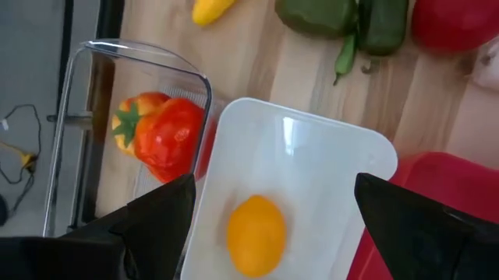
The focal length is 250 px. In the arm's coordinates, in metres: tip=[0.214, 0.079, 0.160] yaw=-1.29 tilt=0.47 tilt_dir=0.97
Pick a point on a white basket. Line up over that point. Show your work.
White basket: at (327, 155)
Where the gripper would land: (310, 162)
Error right in the picture ≈ 0.017 m
Error up in the picture ≈ 0.008 m
Picture right, in the arm's axes = (cos(yaw), sin(yaw)) = (cos(-1.29), sin(-1.29)) = (0.277, -0.961)
Picture up, in the arm's axes = (-sin(yaw), cos(yaw)) = (0.961, 0.277)
Move = error right · picture right + error up · picture up = 0.017 · (0.277, -0.961) + 0.008 · (0.961, 0.277) = (0.012, -0.014) m
Goal = tip + move = (0.214, 0.079) + (0.012, -0.014) = (0.226, 0.065) m
Length of the move = √(0.012² + (-0.014)²) = 0.018 m
Lined up to begin with (within 0.02 m)? 0.018 < 0.02, so yes
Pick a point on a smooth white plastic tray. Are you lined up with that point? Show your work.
Smooth white plastic tray: at (312, 179)
Where the gripper would land: (310, 162)
Error right in the picture ≈ 0.001 m
Error up in the picture ≈ -0.018 m
Picture right, in the arm's axes = (cos(yaw), sin(yaw)) = (cos(-1.29), sin(-1.29)) = (0.277, -0.961)
Picture up, in the arm's axes = (-sin(yaw), cos(yaw)) = (0.961, 0.277)
Move = error right · picture right + error up · picture up = 0.001 · (0.277, -0.961) + (-0.018) · (0.961, 0.277) = (-0.017, -0.006) m
Goal = tip + move = (0.214, 0.079) + (-0.017, -0.006) = (0.197, 0.073) m
Length of the move = √((-0.017)² + (-0.006)²) = 0.018 m
Lined up (within 0.02 m)? 0.018 < 0.02, so yes
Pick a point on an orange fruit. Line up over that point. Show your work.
Orange fruit: at (256, 234)
Where the gripper would land: (310, 162)
Error right in the picture ≈ -0.046 m
Error up in the picture ≈ -0.065 m
Picture right, in the arm's axes = (cos(yaw), sin(yaw)) = (cos(-1.29), sin(-1.29)) = (0.277, -0.961)
Picture up, in the arm's axes = (-sin(yaw), cos(yaw)) = (0.961, 0.277)
Move = error right · picture right + error up · picture up = -0.046 · (0.277, -0.961) + (-0.065) · (0.961, 0.277) = (-0.075, 0.026) m
Goal = tip + move = (0.214, 0.079) + (-0.075, 0.026) = (0.139, 0.105) m
Length of the move = √((-0.075)² + 0.026²) = 0.079 m
Lined up to begin with (within 0.02 m)? 0.079 ≥ 0.02, so no
